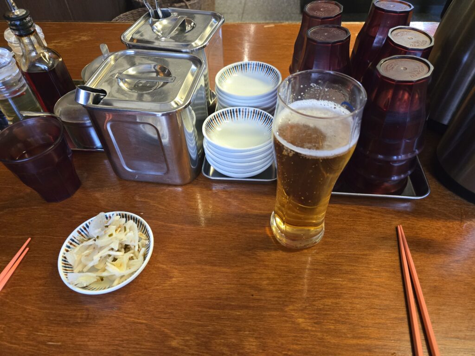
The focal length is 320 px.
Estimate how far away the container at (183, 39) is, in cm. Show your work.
Edge pixels: (122, 33), (215, 105)
Physical size ≈ 18.8 cm
Size in pixels = √((215 − 122)² + (105 − 33)²) = 118 px
Depth = focal length × physical size / size in pixels = 320 × 18.8 / 118 = 51.0 cm
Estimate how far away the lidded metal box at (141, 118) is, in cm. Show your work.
Edge pixels: (141, 49), (141, 181)
Physical size ≈ 17.4 cm
Size in pixels = 181 − 49 = 132 px
Depth = focal length × physical size / size in pixels = 320 × 17.4 / 132 = 42.2 cm
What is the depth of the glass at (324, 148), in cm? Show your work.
Edge pixels: (326, 70), (297, 248)
Physical size ≈ 17.2 cm
Size in pixels = √((326 − 297)² + (248 − 70)²) = 180 px
Depth = focal length × physical size / size in pixels = 320 × 17.2 / 180 = 30.6 cm
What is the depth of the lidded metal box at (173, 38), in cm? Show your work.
Edge pixels: (121, 35), (215, 105)
Physical size ≈ 18.7 cm
Size in pixels = √((215 − 121)² + (105 − 35)²) = 117 px
Depth = focal length × physical size / size in pixels = 320 × 18.7 / 117 = 51.1 cm
